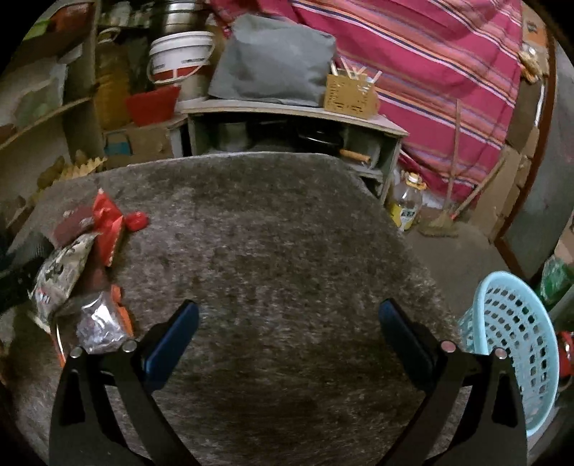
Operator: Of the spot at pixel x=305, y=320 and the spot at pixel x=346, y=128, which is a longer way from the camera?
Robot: The spot at pixel x=346, y=128
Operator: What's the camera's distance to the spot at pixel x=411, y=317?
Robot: 16.9cm
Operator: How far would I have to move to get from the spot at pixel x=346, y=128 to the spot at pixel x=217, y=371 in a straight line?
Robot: 90.5cm
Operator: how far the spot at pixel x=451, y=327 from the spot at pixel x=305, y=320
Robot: 14.6cm
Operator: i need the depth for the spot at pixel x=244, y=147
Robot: 82.4cm
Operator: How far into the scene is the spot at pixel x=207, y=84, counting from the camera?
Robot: 76.7cm
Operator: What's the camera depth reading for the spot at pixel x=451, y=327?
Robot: 15.7cm
